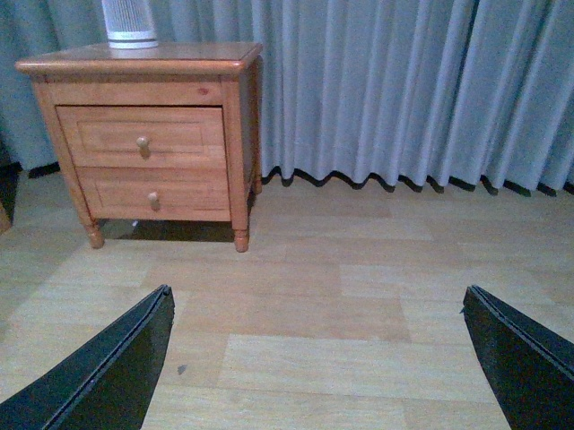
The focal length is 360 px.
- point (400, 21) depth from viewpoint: 97.5 centimeters
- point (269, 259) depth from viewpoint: 100.1 centimeters
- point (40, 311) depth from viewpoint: 83.2 centimeters
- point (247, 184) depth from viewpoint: 94.8 centimeters
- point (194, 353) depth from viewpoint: 72.6 centimeters
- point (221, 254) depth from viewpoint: 101.9 centimeters
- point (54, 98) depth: 78.2 centimeters
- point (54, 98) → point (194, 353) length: 63.5 centimeters
